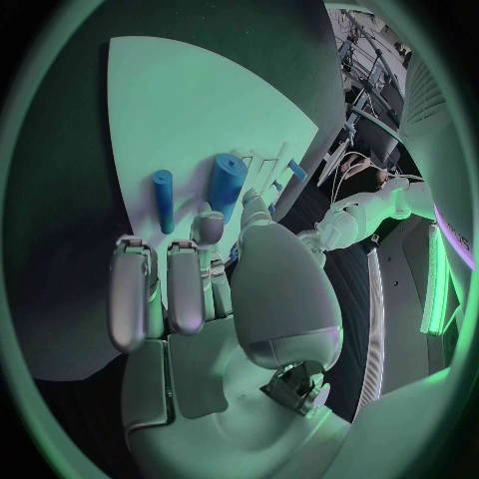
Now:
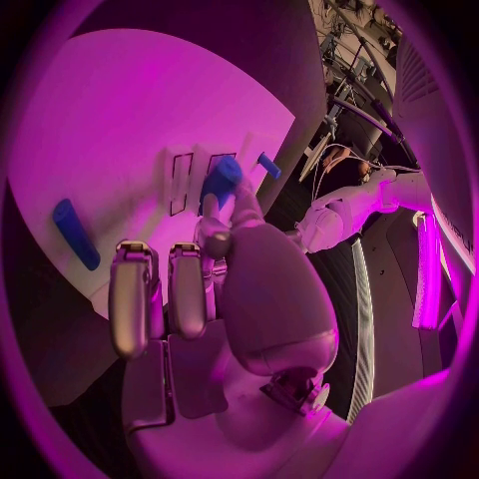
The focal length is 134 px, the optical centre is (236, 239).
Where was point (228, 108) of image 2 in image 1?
[274, 124]
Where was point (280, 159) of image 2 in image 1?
[304, 164]
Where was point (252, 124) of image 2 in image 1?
[288, 135]
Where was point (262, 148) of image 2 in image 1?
[293, 154]
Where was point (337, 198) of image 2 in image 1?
[354, 202]
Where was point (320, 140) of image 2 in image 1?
[339, 145]
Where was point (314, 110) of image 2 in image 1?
[334, 120]
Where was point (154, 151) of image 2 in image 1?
[228, 149]
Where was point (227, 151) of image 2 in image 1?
[272, 156]
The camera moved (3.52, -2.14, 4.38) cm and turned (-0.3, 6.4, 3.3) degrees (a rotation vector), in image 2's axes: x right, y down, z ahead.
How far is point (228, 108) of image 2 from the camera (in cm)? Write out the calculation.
Match in image 1: (274, 124)
Lens distortion: too large to triangulate
Estimated depth ~ 10.9 cm
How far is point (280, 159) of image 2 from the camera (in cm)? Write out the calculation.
Match in image 1: (304, 164)
Lens distortion: too large to triangulate
Estimated depth ~ 35.9 cm
